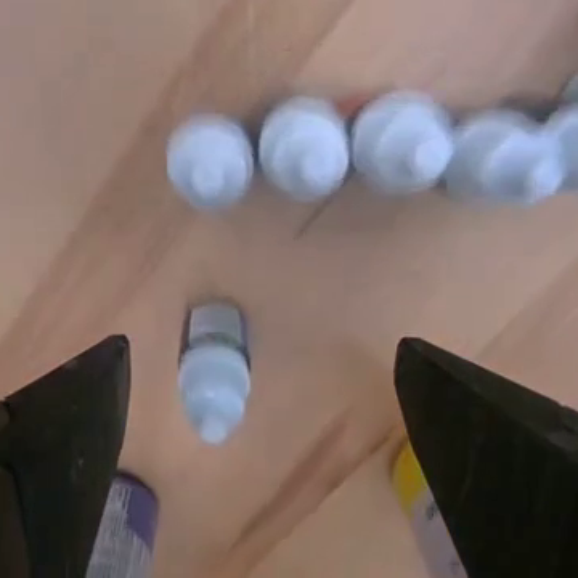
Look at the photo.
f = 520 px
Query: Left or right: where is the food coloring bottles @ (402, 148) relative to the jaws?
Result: Right, judging by the image.
